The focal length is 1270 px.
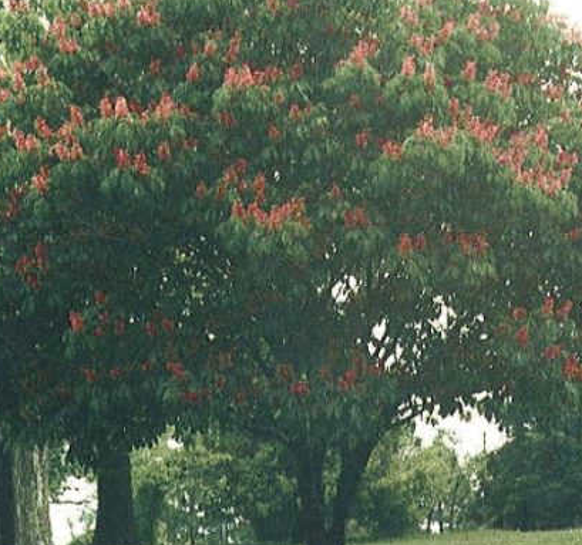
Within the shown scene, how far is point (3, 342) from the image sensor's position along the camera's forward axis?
14617mm

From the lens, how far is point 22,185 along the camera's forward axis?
14047 mm

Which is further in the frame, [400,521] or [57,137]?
[400,521]

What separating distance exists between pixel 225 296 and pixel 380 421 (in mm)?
2499

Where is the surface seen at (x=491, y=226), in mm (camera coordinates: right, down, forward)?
(2132, -484, 13427)

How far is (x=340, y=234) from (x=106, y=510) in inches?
1076

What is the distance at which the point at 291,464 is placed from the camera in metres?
37.1

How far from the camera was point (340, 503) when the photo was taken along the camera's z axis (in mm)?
16318

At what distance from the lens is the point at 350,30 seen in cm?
1419

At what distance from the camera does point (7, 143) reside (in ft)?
47.3

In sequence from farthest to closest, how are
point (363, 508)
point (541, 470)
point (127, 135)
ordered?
1. point (541, 470)
2. point (363, 508)
3. point (127, 135)

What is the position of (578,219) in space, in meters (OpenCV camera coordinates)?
(3.20, -0.59, 14.06)

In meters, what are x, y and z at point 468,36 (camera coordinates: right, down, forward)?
(2.00, -2.65, 14.21)

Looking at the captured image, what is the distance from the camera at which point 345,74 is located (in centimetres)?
1315

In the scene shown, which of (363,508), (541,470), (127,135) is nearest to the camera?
(127,135)

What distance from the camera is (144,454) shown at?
154ft

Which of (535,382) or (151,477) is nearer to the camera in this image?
(535,382)

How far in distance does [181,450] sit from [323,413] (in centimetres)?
2632

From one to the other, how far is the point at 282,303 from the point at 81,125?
9.57 feet

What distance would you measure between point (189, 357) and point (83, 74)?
3.62 m

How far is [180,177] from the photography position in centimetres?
1326

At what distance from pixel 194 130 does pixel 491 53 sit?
3.51 m
